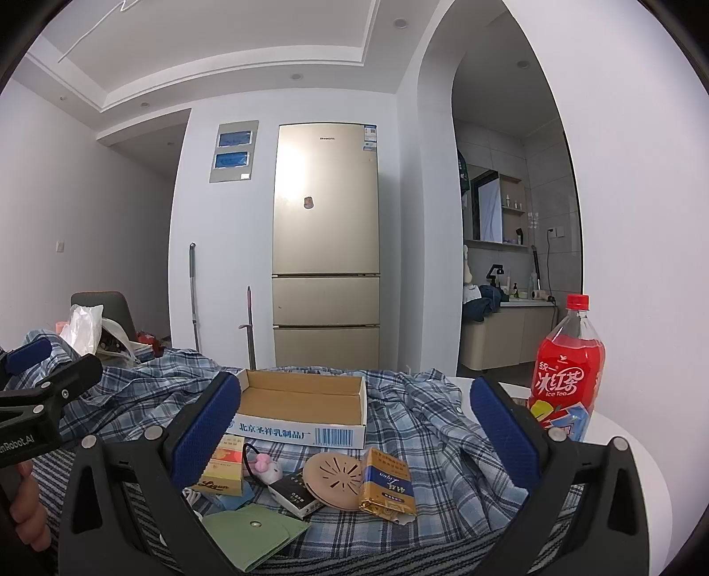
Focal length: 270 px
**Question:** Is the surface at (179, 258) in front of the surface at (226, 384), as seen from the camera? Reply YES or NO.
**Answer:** NO

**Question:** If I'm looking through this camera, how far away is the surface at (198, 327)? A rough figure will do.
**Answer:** 1.7 m

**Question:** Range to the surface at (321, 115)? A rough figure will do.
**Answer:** 1.7 m

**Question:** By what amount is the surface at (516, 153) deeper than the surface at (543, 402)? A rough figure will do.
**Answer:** 1.6 m

